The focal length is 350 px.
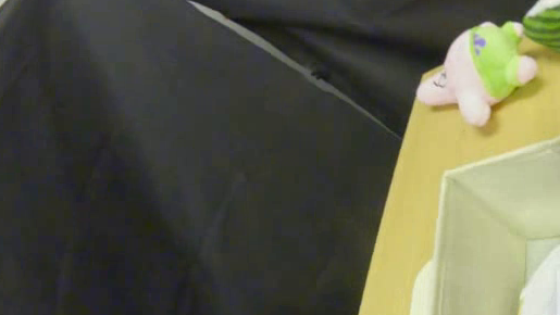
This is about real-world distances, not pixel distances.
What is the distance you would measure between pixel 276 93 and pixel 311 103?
0.11 metres

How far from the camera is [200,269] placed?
951mm

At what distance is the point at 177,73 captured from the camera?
3.021ft

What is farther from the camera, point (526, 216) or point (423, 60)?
point (423, 60)

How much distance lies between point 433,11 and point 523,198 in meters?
0.59

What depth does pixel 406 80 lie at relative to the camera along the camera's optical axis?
86.7 cm

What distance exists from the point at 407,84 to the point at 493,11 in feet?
1.11

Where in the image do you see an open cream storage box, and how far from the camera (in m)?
(471, 290), 0.243 m

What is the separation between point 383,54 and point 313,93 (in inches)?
10.51

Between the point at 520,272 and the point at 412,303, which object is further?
the point at 412,303

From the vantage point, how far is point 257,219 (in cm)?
99.6

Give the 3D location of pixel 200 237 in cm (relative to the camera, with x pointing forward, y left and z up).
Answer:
(95.4, 24.0, -23.7)

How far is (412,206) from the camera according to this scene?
57.1 centimetres

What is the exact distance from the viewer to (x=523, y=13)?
21.25 inches

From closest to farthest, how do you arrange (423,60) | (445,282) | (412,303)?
(445,282), (412,303), (423,60)

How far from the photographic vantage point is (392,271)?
0.51 meters

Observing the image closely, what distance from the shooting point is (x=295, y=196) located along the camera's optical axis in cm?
102.7

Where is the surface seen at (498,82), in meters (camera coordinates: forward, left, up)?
(0.446, -0.315, 0.143)
